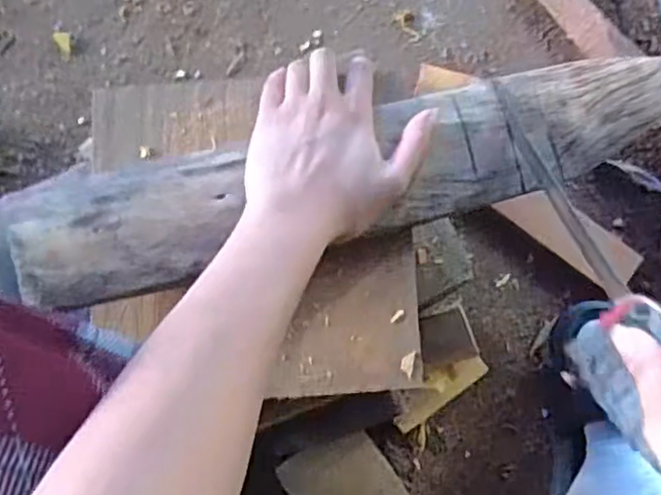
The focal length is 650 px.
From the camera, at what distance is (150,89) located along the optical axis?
46.8 centimetres

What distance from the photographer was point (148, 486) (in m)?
0.208

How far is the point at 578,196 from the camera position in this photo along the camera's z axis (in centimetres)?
68.5

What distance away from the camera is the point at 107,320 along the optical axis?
1.459 feet

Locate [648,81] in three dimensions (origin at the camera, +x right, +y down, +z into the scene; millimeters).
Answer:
(209, -109, 422)

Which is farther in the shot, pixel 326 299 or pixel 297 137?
pixel 326 299

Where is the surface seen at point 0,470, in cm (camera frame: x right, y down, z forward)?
(-11.5, 7.8, 22.9)

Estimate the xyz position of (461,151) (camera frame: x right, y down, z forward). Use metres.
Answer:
(0.084, -0.061, 0.416)

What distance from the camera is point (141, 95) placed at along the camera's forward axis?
46.6cm

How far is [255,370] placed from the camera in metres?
0.272

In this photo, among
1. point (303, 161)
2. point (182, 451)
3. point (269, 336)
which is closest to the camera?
point (182, 451)

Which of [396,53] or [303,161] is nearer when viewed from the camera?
[303,161]

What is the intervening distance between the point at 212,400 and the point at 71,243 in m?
0.196

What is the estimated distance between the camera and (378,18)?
0.730 metres

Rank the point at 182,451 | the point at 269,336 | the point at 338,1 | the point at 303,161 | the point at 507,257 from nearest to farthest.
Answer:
the point at 182,451, the point at 269,336, the point at 303,161, the point at 507,257, the point at 338,1

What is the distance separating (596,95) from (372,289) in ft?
0.640

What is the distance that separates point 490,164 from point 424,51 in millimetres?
342

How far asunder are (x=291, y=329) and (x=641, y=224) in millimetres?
438

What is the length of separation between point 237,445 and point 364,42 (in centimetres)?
56.8

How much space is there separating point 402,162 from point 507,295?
321 mm

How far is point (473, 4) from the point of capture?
0.731 m

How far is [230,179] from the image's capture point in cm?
41.3

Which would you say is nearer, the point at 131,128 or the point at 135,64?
the point at 131,128
